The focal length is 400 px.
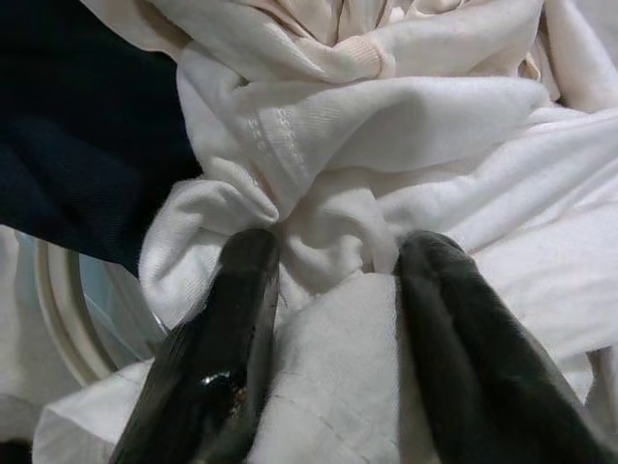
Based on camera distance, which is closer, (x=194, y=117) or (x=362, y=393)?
(x=362, y=393)

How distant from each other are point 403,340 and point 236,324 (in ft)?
0.118

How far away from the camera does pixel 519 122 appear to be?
108 mm

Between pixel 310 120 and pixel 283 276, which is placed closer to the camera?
pixel 310 120

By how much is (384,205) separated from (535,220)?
0.156 feet

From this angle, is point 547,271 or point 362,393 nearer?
point 362,393

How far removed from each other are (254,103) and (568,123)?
9.0cm

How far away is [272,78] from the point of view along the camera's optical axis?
0.084 meters

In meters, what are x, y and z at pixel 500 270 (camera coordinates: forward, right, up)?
(0.101, 0.049, -0.010)

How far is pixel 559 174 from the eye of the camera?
0.369ft

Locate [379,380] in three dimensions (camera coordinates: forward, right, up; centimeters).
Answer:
(7.3, 1.3, -2.8)

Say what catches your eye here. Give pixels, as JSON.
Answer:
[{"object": "dark garment", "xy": [78, 145]}]

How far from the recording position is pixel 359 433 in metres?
0.066

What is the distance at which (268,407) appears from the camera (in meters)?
0.066

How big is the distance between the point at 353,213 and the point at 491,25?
0.184 ft

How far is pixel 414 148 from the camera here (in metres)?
0.096

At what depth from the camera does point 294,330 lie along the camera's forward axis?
0.268 feet

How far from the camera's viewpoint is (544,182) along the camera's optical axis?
4.40 inches
